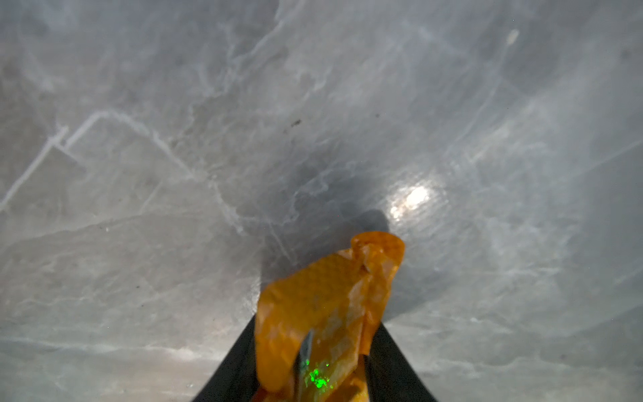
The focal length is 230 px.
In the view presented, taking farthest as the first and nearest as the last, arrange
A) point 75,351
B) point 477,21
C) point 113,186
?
point 75,351 > point 113,186 > point 477,21

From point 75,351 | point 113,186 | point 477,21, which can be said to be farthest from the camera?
point 75,351

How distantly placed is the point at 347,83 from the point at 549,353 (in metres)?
0.13

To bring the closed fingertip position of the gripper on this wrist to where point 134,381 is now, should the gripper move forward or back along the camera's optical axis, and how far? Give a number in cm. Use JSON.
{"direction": "forward", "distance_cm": 2.5}

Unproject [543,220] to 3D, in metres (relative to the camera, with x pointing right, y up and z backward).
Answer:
(0.078, -0.008, -0.077)

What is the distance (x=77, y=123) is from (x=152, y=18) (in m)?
0.04

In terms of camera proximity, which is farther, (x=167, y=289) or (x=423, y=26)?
(x=167, y=289)

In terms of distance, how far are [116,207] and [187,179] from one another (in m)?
0.03

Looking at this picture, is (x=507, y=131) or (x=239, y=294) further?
(x=239, y=294)

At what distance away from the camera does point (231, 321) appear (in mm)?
101

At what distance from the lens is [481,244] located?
8.0 centimetres

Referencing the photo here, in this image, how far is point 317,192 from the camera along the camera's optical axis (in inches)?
3.09

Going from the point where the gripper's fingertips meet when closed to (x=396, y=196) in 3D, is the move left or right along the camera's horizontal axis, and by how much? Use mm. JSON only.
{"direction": "right", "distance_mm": 27}

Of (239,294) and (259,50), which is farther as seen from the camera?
(239,294)

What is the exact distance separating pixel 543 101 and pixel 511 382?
11.4 centimetres

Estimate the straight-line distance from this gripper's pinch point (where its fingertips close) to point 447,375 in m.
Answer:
0.07

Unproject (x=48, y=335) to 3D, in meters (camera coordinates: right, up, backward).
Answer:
(-0.132, -0.065, -0.112)

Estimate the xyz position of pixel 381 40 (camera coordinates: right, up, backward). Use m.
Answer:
(0.019, 0.041, -0.063)

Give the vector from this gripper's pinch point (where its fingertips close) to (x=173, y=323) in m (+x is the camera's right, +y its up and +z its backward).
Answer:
(-0.065, -0.004, -0.008)

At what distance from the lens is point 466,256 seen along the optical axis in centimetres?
8.2

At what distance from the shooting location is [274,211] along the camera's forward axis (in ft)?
0.27

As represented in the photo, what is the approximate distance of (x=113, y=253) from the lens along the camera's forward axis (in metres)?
0.09

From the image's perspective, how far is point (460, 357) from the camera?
99 millimetres

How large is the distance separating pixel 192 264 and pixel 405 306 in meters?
0.09

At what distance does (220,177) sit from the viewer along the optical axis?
79 mm

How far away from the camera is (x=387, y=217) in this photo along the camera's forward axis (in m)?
0.08

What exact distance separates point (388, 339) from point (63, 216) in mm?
129
